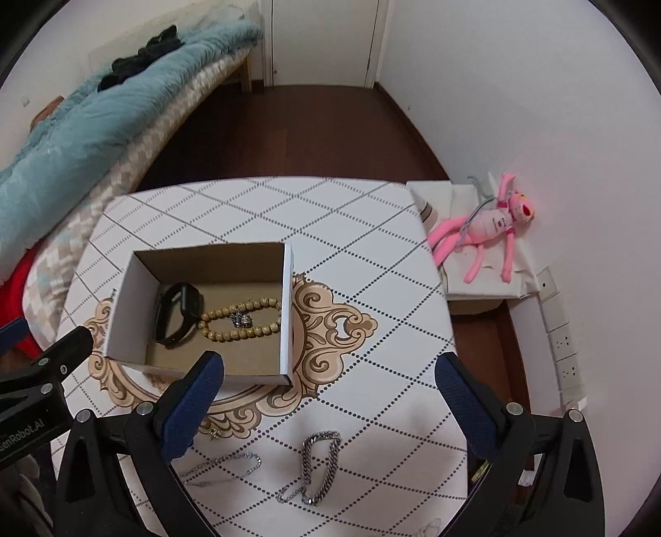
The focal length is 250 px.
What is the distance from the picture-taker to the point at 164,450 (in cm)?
5.2

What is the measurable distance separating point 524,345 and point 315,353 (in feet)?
2.369

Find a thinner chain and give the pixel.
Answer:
[223,465]

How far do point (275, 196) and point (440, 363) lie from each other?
0.319 metres

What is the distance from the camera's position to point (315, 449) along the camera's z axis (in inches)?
7.90

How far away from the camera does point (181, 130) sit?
3.973 feet

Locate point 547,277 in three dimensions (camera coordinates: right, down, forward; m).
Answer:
(0.602, -0.010, 0.506)

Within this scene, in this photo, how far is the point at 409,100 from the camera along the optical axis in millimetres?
1203

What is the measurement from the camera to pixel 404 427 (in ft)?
0.703

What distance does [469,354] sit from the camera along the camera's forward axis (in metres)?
0.685

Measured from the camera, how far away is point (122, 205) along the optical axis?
1.081 feet

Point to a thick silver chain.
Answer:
[318,471]

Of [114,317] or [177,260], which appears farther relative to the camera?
[177,260]

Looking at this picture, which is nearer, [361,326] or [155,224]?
[361,326]

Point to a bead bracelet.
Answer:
(244, 318)

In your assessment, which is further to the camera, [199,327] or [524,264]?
[524,264]

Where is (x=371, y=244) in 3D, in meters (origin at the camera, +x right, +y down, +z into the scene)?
(0.054, -0.046, 0.317)

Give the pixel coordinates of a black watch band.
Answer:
(176,314)

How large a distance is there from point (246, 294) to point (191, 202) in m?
0.192

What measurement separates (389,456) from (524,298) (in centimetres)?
68.2

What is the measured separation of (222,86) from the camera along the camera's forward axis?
4.930ft
